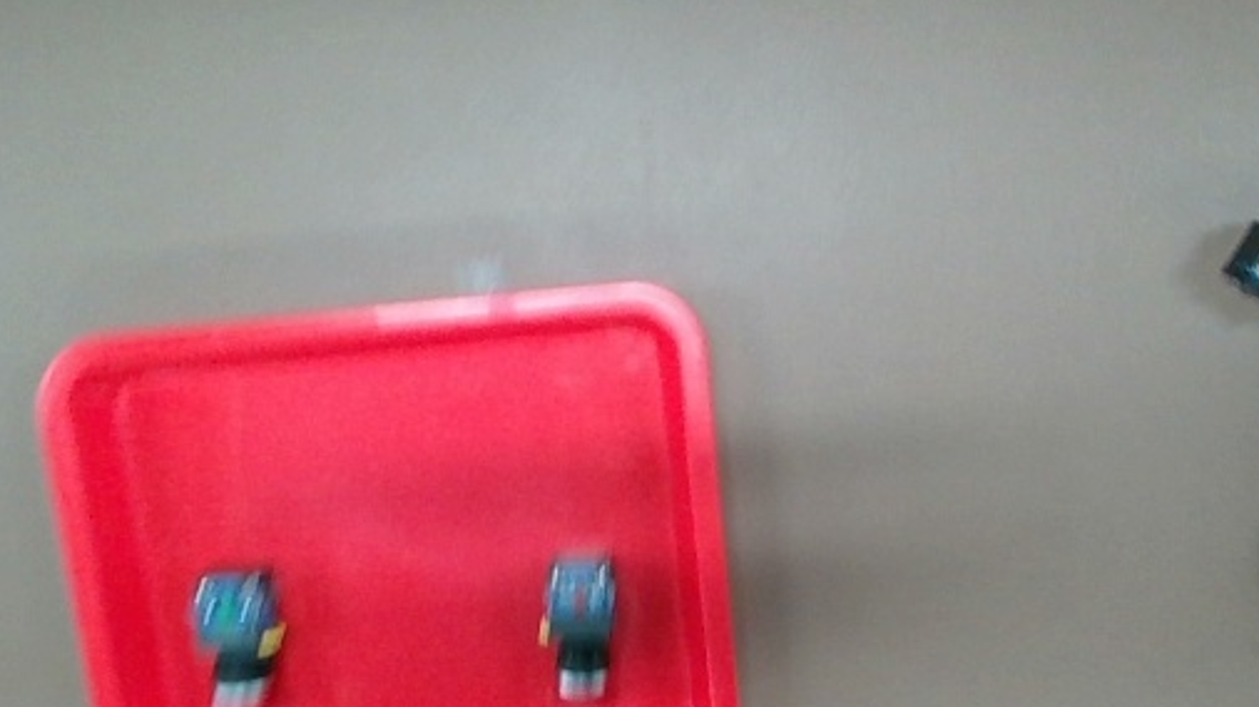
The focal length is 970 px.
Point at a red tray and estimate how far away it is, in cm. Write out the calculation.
Pixel: (381, 449)
Edge pixels: (70, 593), (724, 527)
Size in pixels = √((724 - 70)² + (593 - 527)²) = 657 px
True size ≈ 33.1 cm
Distance from the camera = focal length × true size / size in pixels = 970 × 33.1 / 657 = 48.9 cm
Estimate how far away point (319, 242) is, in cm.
49.1
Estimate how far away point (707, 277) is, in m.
0.500
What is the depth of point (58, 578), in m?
0.511
